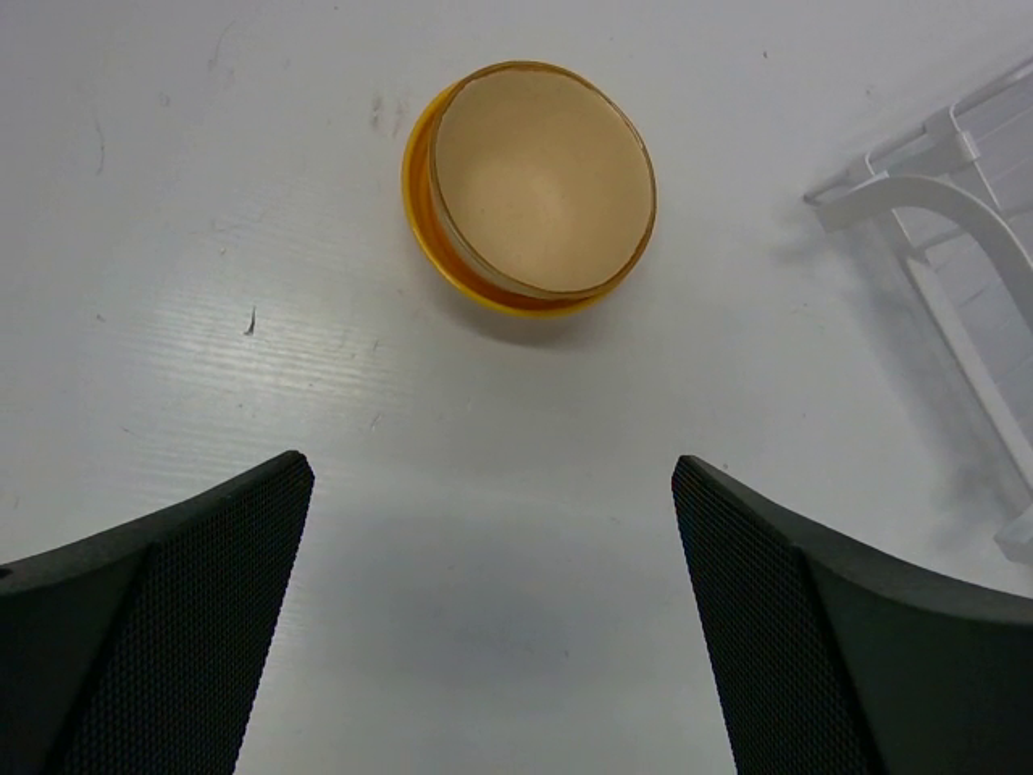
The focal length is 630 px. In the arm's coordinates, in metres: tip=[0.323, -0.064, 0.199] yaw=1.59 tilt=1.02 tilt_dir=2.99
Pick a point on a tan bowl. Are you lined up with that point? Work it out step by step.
Tan bowl: pixel (543, 184)
Where the gripper would land if it went straight down: (411, 464)
Offset right in the image: about 0.064 m
Offset up in the image: about 0.151 m
Image right, in the arm's axes = (cos(yaw), sin(yaw)) = (cos(1.59), sin(1.59)) = (-0.019, 1.000)
Image up, in the arm's axes = (-sin(yaw), cos(yaw)) = (-1.000, -0.019)
Move = offset right * image right + offset up * image up = 0.064 * (-0.019, 1.000) + 0.151 * (-1.000, -0.019) = (-0.152, 0.061) m
New position = tip + move = (0.323, -0.064) + (-0.152, 0.061) = (0.171, -0.003) m
Length of the move = sqrt((-0.152)^2 + 0.061^2) = 0.164 m
Lined up (within 0.02 m)? 0.164 >= 0.02, so no
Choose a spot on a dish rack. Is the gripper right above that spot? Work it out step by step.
Dish rack: pixel (945, 189)
Where the gripper would land if it went straight down: (411, 464)
Offset right in the image: about 0.208 m
Offset up in the image: about 0.117 m
Image right, in the arm's axes = (cos(yaw), sin(yaw)) = (cos(1.59), sin(1.59)) = (-0.019, 1.000)
Image up, in the arm's axes = (-sin(yaw), cos(yaw)) = (-1.000, -0.019)
Move = offset right * image right + offset up * image up = 0.208 * (-0.019, 1.000) + 0.117 * (-1.000, -0.019) = (-0.121, 0.206) m
New position = tip + move = (0.323, -0.064) + (-0.121, 0.206) = (0.202, 0.142) m
Length of the move = sqrt((-0.121)^2 + 0.206^2) = 0.239 m
Lined up (within 0.02 m)? 0.239 >= 0.02, so no
